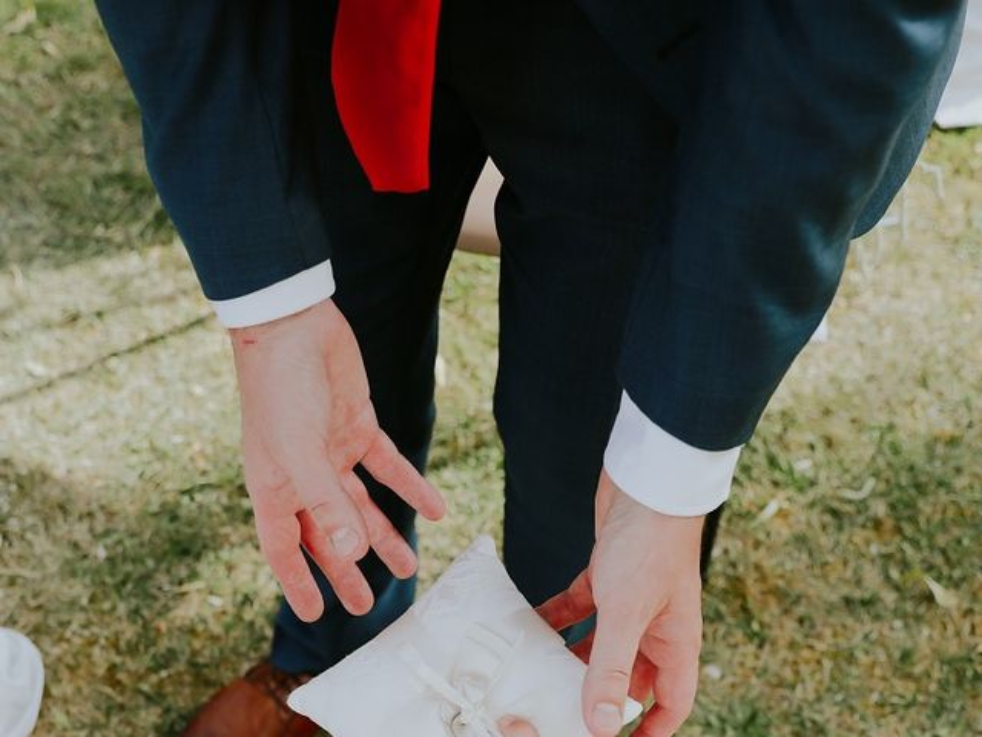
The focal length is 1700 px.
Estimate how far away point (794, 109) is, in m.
0.902
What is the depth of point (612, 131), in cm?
108.2
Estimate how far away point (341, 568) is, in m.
1.138
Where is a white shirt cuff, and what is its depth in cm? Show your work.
Pixel: (666, 467)
Endpoints: (611, 438), (726, 498)
Span in the image = sqrt((726 - 611)^2 + (498 - 438)^2) = 130 px
Actual span: about 7.8 cm
Depth = focal length * actual span / span in the image = 1700 * 7.8 / 130 = 102.0 cm
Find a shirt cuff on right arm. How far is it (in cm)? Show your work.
Pixel: (278, 298)
Endpoints: (218, 320), (333, 278)
Span in the image = sqrt((333 - 218)^2 + (320 - 278)^2) = 122 px
Actual span: about 7.7 cm
Depth = focal length * actual span / span in the image = 1700 * 7.7 / 122 = 107.3 cm
